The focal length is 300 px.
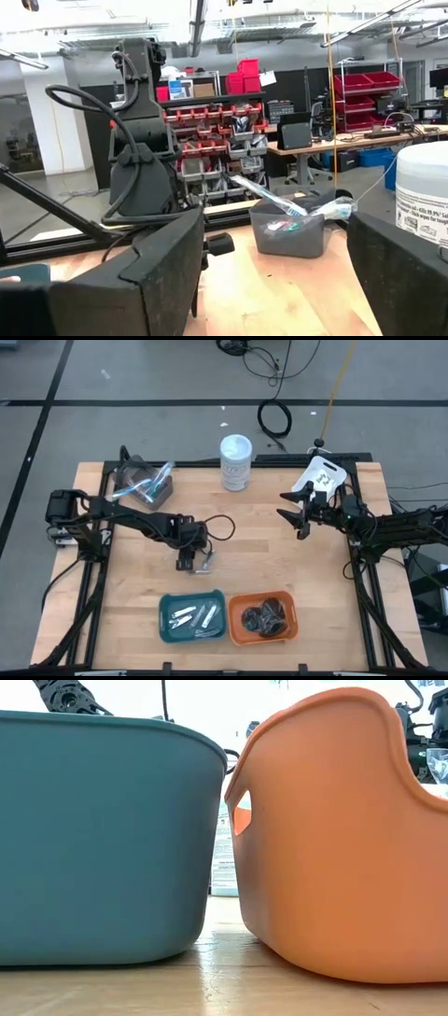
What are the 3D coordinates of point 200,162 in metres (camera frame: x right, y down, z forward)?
(-0.172, -0.045, 2.259)

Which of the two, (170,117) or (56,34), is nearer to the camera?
(170,117)

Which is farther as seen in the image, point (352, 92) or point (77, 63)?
point (77, 63)

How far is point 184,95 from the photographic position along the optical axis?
7.468ft

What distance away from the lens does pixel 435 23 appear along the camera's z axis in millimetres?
4765

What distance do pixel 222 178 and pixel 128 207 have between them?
6.622 ft

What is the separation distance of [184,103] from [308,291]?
6.402 feet

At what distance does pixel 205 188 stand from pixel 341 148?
1082 millimetres

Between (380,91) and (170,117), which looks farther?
(380,91)

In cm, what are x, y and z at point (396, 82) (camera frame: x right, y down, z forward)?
(250.7, -124.4, 420.9)

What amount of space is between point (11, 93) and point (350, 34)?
5536 millimetres

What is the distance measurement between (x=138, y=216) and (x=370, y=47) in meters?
5.71

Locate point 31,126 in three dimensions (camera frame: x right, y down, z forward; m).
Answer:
(-3.060, -0.662, 4.984)

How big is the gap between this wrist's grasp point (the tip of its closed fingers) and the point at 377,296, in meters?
0.04

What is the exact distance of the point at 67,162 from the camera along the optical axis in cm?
504.6

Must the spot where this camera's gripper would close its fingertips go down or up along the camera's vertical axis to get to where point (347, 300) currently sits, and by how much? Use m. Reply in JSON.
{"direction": "down", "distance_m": 0.161}

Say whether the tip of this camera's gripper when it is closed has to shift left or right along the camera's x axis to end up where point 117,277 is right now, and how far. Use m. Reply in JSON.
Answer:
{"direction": "left", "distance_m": 0.039}

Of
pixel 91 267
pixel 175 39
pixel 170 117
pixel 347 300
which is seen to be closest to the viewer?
pixel 347 300

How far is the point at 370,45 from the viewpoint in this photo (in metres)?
4.96

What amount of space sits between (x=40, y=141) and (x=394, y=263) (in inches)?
225.87

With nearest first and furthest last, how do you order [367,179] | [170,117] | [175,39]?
[170,117], [367,179], [175,39]

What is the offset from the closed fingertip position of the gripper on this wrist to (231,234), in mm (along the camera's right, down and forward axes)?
(1, 128, 568)

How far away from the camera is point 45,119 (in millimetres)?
4938

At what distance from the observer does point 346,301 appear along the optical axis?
39.6 centimetres

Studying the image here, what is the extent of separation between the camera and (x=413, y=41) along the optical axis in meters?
4.89

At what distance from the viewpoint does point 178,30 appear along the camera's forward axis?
4.65 metres

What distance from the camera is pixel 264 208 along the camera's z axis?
1.970ft
